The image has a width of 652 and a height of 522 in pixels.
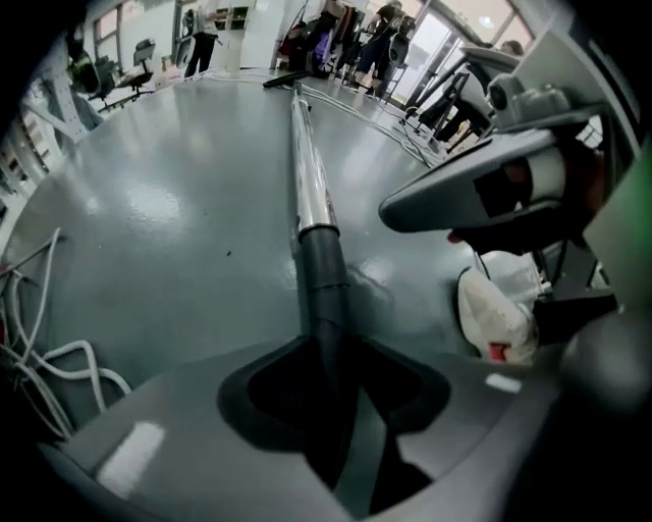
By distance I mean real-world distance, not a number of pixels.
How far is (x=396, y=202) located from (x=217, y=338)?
0.148 m

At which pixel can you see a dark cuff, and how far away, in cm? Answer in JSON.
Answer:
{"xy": [323, 280], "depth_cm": 10.8}

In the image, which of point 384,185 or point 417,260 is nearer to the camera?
point 417,260

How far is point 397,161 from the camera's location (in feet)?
1.104

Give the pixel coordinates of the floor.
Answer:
[153, 233]

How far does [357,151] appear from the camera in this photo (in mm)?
279

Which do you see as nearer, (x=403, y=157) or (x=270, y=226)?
(x=270, y=226)

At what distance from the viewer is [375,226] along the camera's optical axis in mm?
190

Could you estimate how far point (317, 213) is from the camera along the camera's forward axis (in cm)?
12.3

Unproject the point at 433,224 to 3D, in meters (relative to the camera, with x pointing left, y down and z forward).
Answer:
(-0.056, -0.019, 0.074)

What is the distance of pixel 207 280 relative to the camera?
0.101 metres

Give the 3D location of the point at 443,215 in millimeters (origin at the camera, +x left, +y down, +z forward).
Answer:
(-58, -23, 67)

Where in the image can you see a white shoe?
(493, 316)

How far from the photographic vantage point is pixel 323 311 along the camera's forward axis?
0.103 meters

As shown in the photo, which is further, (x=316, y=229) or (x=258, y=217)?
(x=258, y=217)

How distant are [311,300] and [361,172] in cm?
23.1

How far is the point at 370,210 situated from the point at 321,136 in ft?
0.686

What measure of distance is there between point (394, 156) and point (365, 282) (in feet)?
1.264

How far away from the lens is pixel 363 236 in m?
0.175

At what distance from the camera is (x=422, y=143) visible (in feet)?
1.816

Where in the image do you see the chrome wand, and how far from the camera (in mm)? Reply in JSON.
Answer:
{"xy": [308, 185], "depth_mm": 140}
